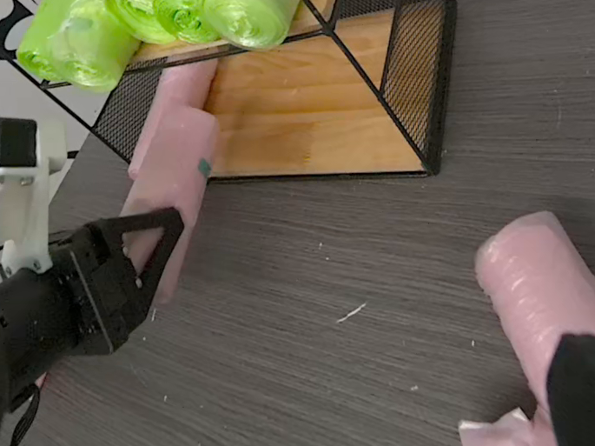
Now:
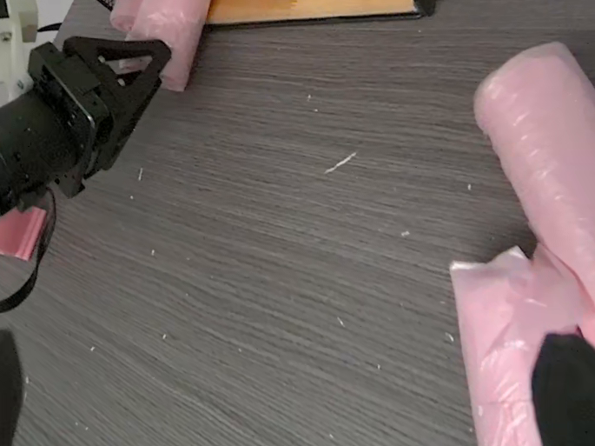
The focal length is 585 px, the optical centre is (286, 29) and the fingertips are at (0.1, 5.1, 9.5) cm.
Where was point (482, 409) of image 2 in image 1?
out of view
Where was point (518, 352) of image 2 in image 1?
out of view
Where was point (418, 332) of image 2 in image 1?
out of view
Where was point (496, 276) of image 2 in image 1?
[501, 437]
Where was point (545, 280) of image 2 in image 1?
[545, 442]
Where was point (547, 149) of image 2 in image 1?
[542, 313]
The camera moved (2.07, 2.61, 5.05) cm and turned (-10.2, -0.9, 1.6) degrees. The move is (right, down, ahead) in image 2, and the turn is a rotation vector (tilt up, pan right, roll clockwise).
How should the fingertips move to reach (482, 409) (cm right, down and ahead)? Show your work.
In image 1: out of view, so can't triangulate
Depth ≈ 22.4 cm
Right of the camera ≈ 7.6 cm
Down from the camera ≈ 13.6 cm
Offset = (right, down, depth) - fingertips = (7.6, 13.6, 22.4) - (0.1, 5.1, 9.5) = (7.5, 8.5, 12.9) cm
Would closing now pinch that exact spot? no
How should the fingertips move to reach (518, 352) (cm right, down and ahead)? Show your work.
In image 1: out of view, so can't triangulate
Depth ≈ 22.0 cm
Right of the camera ≈ 8.8 cm
Down from the camera ≈ 11.4 cm
Offset = (right, down, depth) - fingertips = (8.8, 11.4, 22.0) - (0.1, 5.1, 9.5) = (8.7, 6.3, 12.5) cm
Would closing now pinch that exact spot? no
